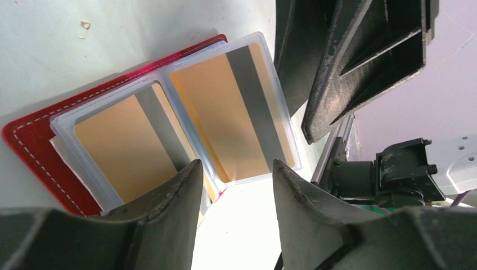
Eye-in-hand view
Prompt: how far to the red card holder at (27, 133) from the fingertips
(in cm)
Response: 10.0

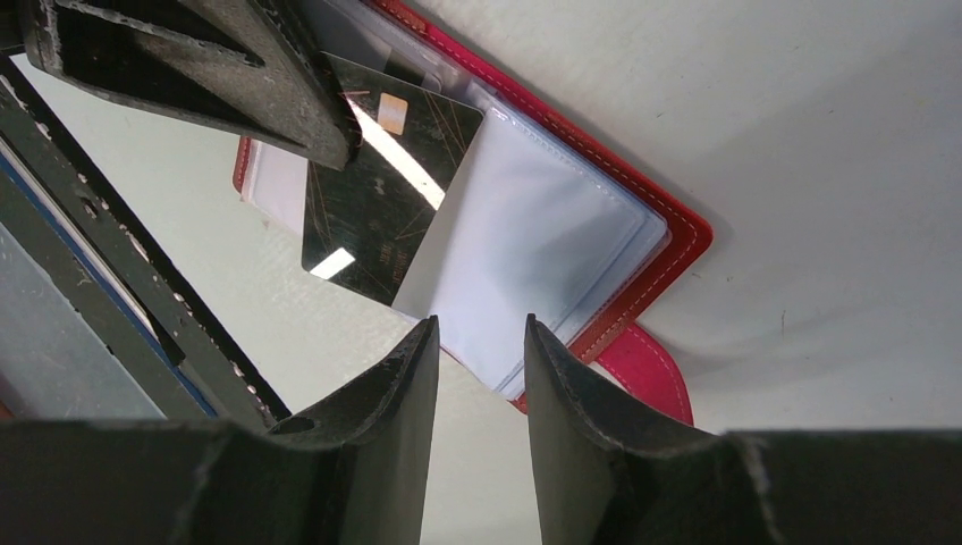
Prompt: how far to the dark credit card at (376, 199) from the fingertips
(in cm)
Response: 5.6

